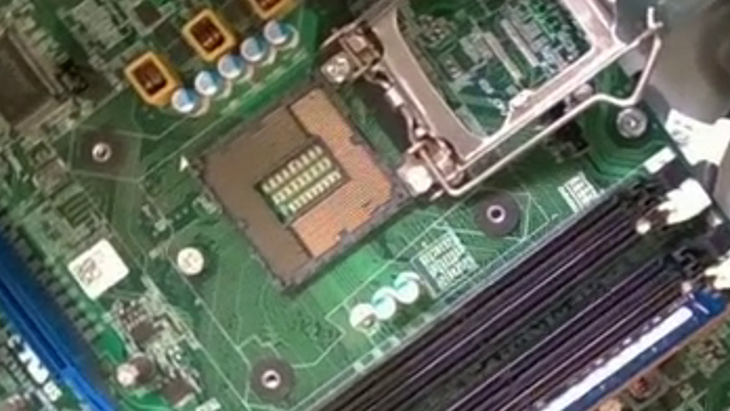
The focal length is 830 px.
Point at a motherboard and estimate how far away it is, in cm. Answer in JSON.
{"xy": [76, 344], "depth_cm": 21.4}
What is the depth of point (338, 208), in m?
0.217
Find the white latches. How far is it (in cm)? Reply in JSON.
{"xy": [682, 200], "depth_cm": 20.3}
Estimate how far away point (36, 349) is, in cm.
21.0
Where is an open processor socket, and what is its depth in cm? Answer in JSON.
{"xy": [298, 183], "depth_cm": 21.9}
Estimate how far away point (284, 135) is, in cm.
21.6
